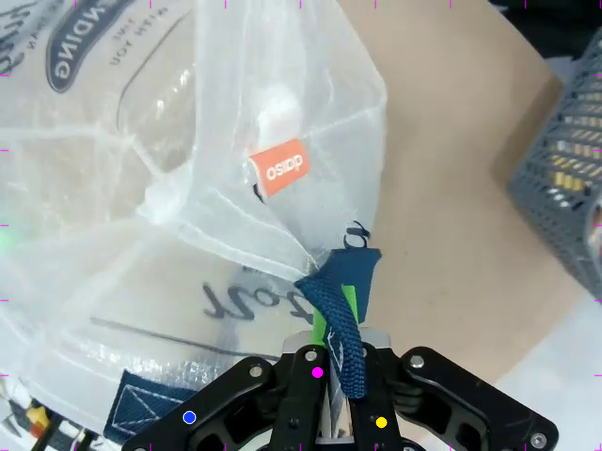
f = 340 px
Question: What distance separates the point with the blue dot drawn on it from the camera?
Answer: Roughly 76 millimetres.

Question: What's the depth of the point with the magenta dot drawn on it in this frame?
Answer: Roughly 93 millimetres.

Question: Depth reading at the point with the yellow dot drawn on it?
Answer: Roughly 73 millimetres.

